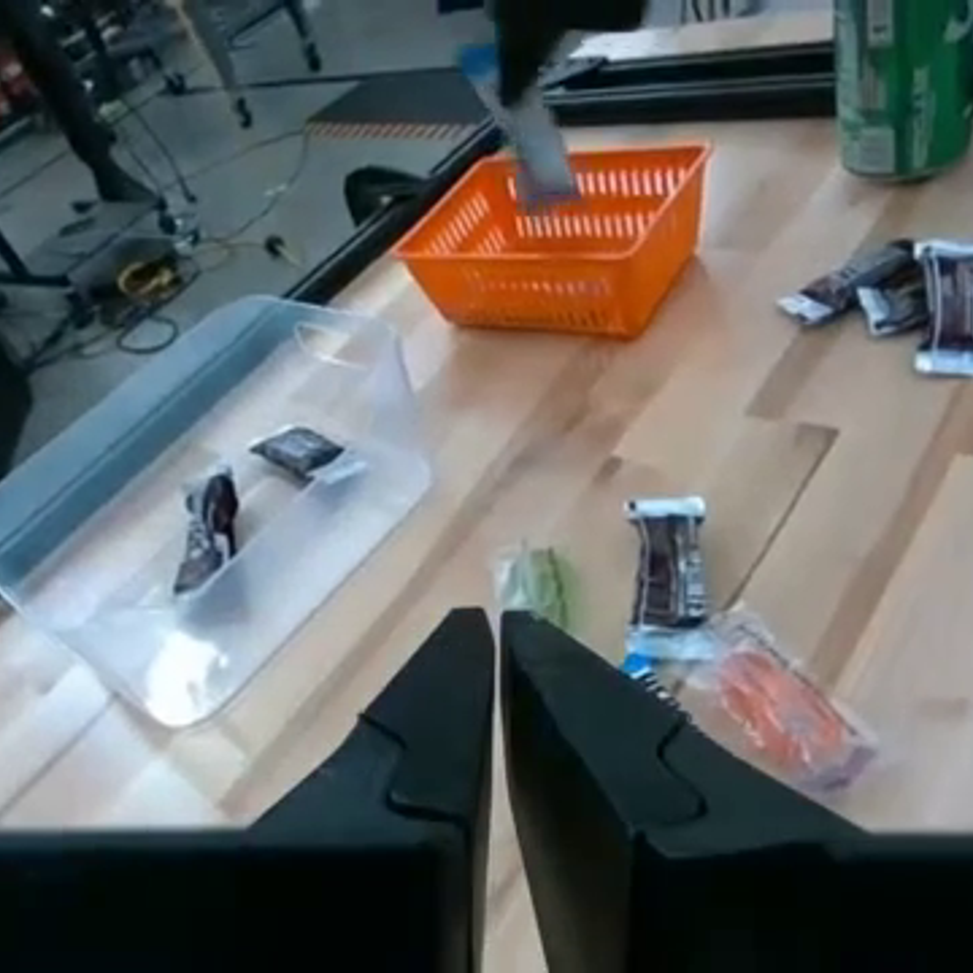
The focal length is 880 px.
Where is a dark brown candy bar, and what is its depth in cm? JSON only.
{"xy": [825, 298], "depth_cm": 42.0}
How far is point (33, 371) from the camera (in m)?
2.921
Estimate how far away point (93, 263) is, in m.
3.342
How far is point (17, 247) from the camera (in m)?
3.695
